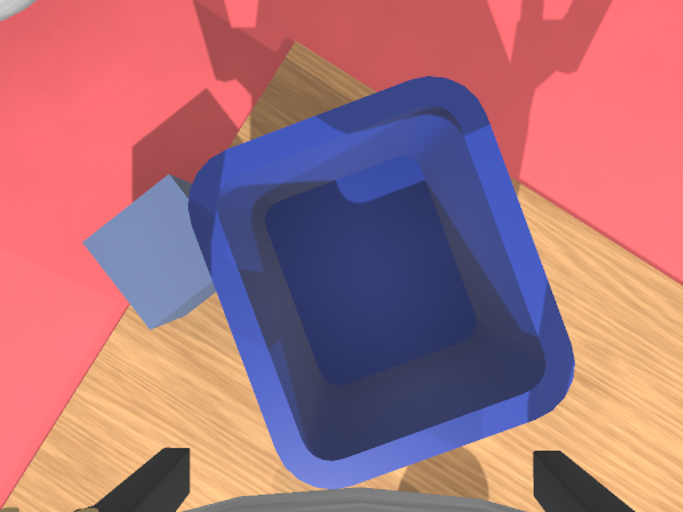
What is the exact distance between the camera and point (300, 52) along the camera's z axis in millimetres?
231

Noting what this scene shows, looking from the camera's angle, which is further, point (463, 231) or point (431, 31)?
point (431, 31)

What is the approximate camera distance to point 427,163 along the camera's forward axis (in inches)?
8.27

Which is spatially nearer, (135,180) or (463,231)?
(463,231)

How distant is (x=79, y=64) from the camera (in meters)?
0.236

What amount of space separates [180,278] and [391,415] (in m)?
0.090

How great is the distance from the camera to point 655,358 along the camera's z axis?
9.06 inches

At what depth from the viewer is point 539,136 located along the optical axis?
23.2 cm

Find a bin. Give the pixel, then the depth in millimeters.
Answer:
(382, 283), 229 millimeters

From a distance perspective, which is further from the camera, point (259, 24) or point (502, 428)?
point (259, 24)

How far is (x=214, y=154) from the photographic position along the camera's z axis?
23.6 cm

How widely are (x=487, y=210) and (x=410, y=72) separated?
0.108m

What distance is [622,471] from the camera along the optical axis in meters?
0.231

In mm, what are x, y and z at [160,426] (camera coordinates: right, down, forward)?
(-81, 76, 235)

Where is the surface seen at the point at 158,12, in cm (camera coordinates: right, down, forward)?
(-8.2, -10.9, 23.5)

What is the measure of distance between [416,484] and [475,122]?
0.537ft

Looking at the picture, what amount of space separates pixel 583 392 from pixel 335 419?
11.8 centimetres

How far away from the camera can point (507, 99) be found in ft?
0.763

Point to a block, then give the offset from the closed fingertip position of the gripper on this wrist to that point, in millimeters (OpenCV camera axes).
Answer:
(155, 254), offset (-73, -58, 54)
